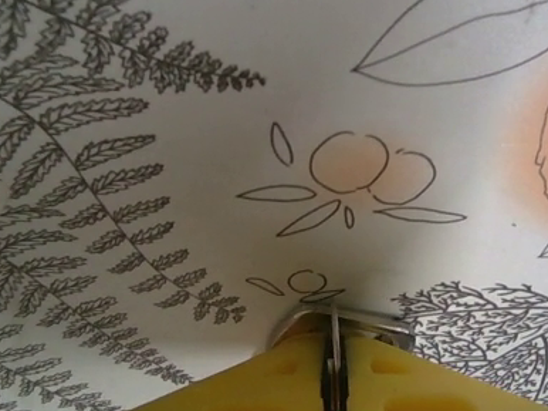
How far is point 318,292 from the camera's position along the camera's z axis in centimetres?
9.1

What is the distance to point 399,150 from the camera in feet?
0.233

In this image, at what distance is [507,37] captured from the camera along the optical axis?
60mm

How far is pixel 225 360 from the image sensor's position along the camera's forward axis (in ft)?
0.342

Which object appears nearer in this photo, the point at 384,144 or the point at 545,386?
the point at 384,144

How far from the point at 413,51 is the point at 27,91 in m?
0.045

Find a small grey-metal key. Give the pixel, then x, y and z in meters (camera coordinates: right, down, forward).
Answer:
(335, 319), at (0.010, 0.018, 0.092)

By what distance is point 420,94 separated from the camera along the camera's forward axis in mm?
65

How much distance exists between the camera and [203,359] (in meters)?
0.104

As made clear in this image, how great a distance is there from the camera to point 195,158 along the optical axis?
2.85 inches

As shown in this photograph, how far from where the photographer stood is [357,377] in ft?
0.250

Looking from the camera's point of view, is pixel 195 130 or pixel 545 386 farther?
pixel 545 386

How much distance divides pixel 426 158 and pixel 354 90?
1.5 centimetres

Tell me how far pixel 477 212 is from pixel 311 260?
0.026 m

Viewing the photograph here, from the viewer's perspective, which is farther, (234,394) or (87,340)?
(87,340)

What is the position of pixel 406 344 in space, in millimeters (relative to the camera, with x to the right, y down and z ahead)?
(24, 25, 100)

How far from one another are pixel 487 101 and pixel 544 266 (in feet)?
0.117

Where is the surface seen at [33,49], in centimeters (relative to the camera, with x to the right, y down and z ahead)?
(-2.7, -1.7, 6.2)
